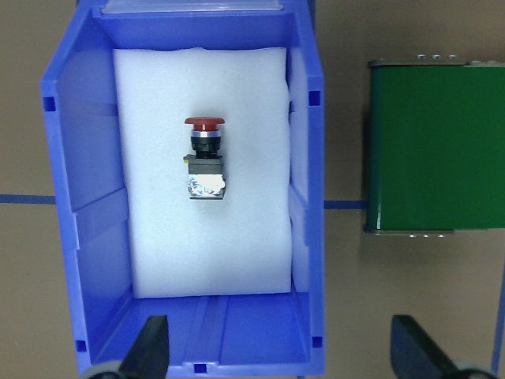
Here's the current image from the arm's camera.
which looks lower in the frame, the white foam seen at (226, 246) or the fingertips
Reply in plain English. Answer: In the frame, the fingertips appear lower than the white foam seen at (226, 246).
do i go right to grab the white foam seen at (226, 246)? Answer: Nope
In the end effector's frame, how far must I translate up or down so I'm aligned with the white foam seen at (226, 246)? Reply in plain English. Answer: The gripper should go 2.7 centimeters down.
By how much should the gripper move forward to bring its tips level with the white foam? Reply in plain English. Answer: The white foam is 22.6 centimeters ahead.
